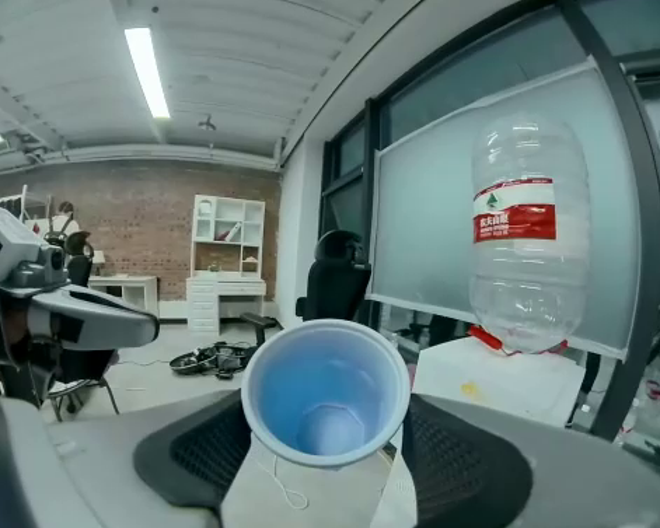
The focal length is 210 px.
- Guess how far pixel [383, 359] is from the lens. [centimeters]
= 9.0
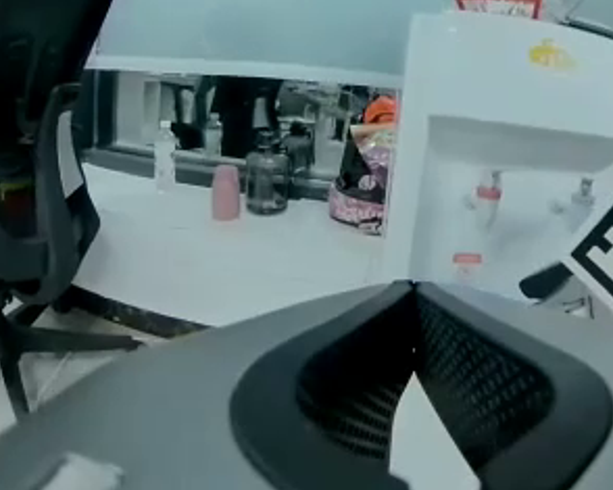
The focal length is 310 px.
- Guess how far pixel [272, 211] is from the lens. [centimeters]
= 90.9
